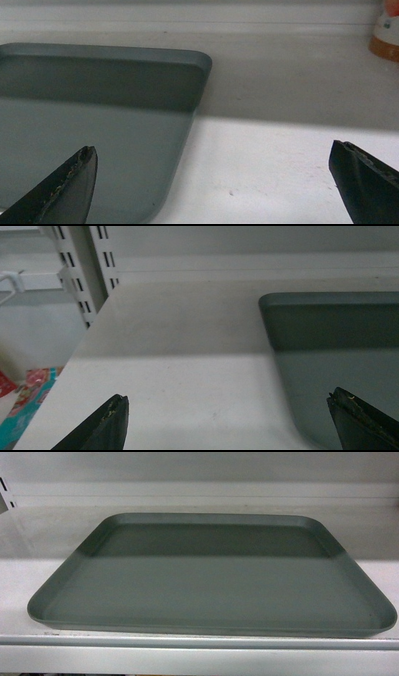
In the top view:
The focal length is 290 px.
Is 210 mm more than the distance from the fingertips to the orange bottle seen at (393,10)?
No
